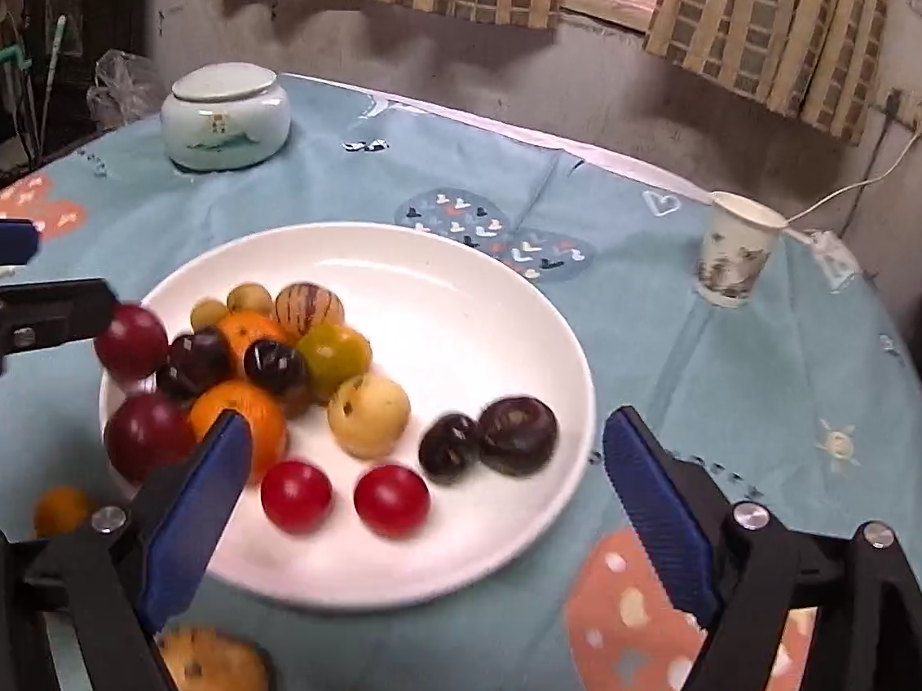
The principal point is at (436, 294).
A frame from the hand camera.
Operator: Provide the 3D position vector of the pale ceramic jar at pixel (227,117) in the camera's frame, axes x right, y down, z forward, in cm.
Robot: (-18.8, -14.9, 41.5)
